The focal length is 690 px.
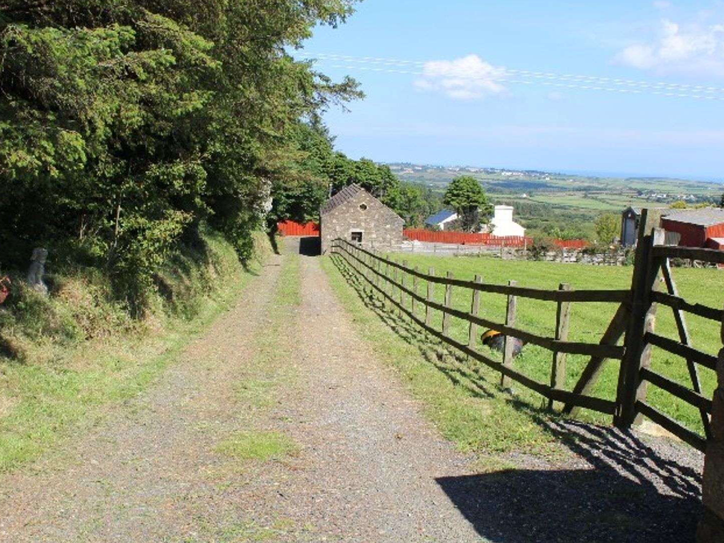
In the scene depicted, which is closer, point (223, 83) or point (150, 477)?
point (150, 477)

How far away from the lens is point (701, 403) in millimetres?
4872

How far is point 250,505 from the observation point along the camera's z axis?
15.3 feet

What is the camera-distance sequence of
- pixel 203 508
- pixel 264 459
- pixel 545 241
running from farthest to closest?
pixel 545 241 → pixel 264 459 → pixel 203 508

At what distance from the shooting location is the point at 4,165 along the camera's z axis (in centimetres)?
664

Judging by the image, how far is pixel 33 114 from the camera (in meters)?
7.04

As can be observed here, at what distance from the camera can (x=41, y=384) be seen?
735 cm

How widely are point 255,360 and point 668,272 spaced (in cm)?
592

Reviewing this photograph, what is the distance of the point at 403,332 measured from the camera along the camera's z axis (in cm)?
1271

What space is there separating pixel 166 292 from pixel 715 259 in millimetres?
11325

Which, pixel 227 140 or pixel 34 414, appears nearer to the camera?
pixel 34 414

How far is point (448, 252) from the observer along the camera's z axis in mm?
66411

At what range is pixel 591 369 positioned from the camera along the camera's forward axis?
654 centimetres

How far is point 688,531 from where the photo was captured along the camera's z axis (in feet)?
13.9

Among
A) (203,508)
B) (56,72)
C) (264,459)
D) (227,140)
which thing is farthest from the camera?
(227,140)

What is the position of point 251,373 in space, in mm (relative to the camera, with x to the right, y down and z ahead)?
(-1435, 1330, 8875)

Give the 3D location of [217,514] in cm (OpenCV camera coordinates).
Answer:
(-96, 161, 450)

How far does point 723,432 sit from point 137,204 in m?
10.5

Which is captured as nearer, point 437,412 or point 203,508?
point 203,508

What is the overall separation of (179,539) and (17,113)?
4905 millimetres

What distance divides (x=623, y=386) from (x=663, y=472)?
3.53 feet

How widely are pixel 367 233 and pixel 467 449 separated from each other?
55109 millimetres

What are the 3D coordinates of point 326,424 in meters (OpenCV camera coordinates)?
(-0.34, 1.48, 6.64)
